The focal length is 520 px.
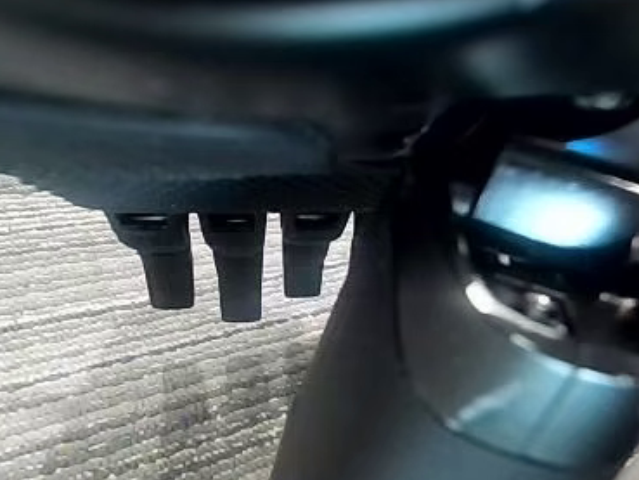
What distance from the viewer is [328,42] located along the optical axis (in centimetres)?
5.2

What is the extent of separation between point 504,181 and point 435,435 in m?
0.028

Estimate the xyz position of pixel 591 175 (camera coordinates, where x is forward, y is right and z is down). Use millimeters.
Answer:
(57, 28, -7)

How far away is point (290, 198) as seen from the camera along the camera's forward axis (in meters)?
0.086

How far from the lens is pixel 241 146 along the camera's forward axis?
2.43 inches

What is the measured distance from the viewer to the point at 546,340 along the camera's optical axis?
0.173 ft

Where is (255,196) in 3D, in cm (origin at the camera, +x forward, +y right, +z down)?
(8.5, -1.1, -0.7)

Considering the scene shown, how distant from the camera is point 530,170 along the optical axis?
5.8 cm

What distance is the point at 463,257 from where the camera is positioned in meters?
0.058

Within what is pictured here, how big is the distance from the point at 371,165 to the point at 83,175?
0.039 m

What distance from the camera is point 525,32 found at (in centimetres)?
5.3

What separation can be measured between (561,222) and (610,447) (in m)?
0.024

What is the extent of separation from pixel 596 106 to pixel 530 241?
16mm

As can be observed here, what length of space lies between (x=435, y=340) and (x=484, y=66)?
2.8 cm

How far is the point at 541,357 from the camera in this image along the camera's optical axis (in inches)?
2.02

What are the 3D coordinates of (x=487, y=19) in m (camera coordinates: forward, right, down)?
(0.051, 0.016, -0.021)

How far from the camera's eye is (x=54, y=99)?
5.5cm
